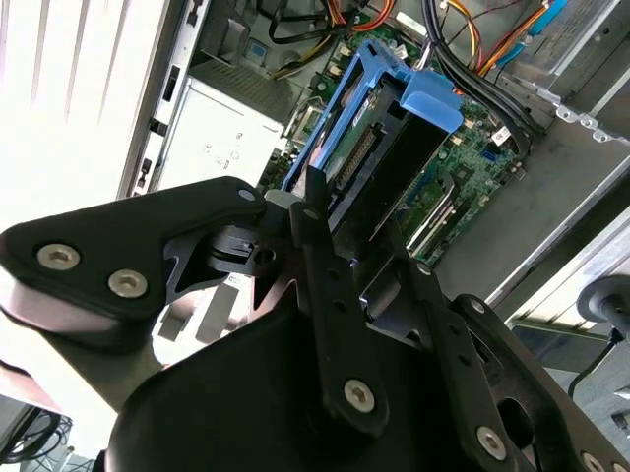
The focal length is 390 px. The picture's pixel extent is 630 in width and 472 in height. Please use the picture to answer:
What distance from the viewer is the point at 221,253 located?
10.9 cm

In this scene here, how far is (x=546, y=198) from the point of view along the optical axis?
1.239 feet

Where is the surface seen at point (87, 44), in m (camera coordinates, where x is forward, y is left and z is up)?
(0.427, 0.251, 0.210)

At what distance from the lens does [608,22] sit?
0.377 m

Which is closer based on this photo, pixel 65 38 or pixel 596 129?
pixel 596 129

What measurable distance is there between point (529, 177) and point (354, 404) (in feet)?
1.406

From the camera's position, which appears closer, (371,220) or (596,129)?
(371,220)

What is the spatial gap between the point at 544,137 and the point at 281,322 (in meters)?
0.445

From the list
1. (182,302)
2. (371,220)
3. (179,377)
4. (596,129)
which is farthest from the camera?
(182,302)

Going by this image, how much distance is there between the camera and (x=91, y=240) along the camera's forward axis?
7.3cm

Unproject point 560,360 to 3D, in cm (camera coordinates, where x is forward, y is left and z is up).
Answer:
(59.5, -38.1, -19.6)

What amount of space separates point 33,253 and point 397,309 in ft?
0.293

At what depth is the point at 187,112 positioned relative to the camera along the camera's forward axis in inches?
11.75

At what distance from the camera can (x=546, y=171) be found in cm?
39.4

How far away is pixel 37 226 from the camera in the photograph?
0.071m

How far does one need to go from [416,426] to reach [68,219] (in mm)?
77

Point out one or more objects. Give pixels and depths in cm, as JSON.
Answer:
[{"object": "disk", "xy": [379, 147], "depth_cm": 12.4}]

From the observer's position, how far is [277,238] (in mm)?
112
